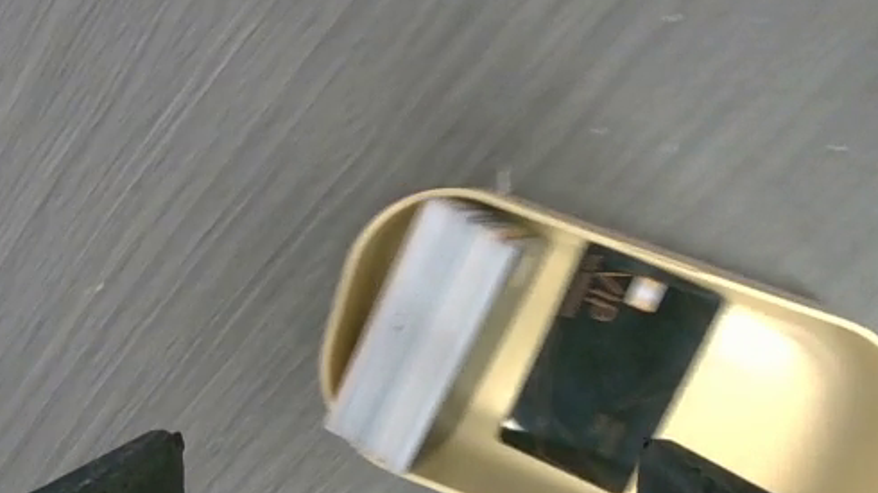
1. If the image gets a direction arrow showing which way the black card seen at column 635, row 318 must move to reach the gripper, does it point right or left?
Left.
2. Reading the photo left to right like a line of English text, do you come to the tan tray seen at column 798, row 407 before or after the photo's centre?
After.
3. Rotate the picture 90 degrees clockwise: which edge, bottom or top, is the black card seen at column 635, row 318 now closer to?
Bottom.
